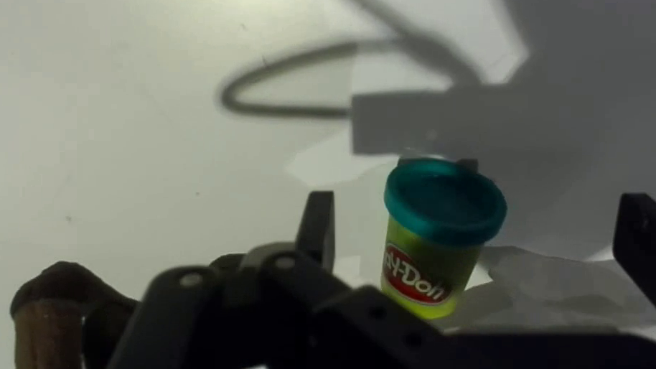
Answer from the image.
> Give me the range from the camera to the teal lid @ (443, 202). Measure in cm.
The teal lid @ (443, 202) sits 22.1 centimeters from the camera.
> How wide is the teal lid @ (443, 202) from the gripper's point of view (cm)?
Edge to edge, the teal lid @ (443, 202) spans 5.0 centimeters.
